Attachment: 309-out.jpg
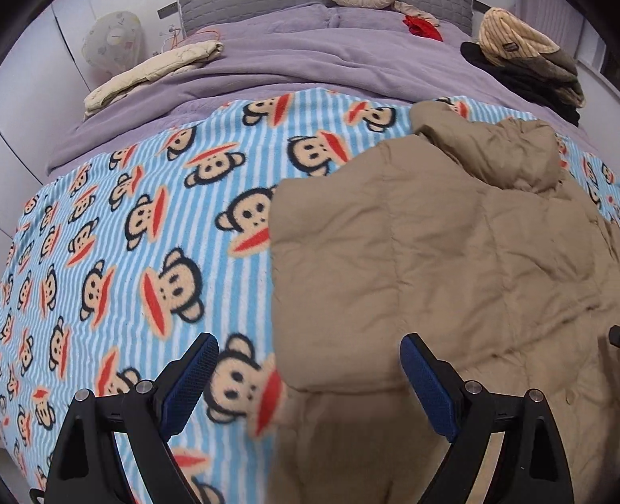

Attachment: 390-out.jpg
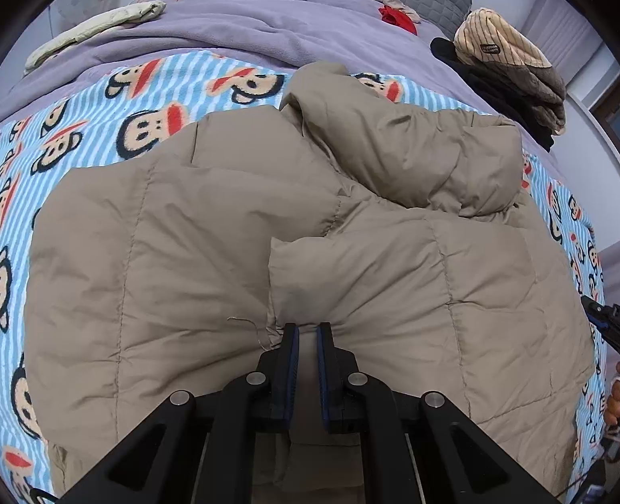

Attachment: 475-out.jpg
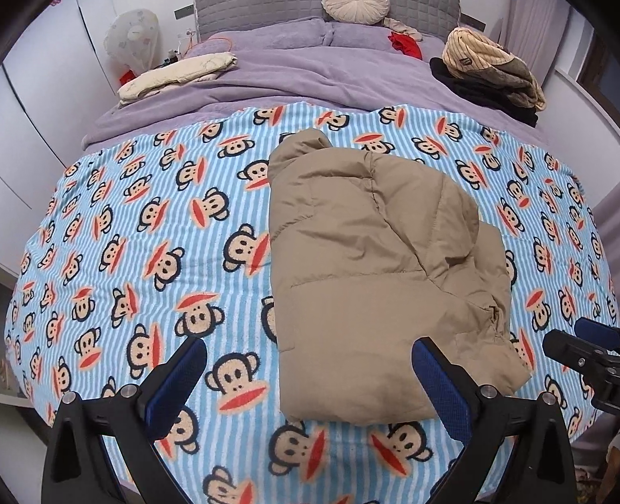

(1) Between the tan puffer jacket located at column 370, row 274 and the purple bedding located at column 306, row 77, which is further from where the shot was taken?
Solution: The purple bedding lies farther out.
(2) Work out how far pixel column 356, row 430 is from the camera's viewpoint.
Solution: Around 229 millimeters.
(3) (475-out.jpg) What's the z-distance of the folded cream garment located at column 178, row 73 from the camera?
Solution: Maybe 588 millimeters.
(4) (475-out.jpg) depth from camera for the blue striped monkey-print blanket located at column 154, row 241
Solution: It's roughly 365 millimeters from the lens.
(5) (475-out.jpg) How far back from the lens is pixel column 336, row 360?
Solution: Depth: 180 millimeters.
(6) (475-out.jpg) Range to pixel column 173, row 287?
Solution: It's roughly 332 millimeters from the lens.
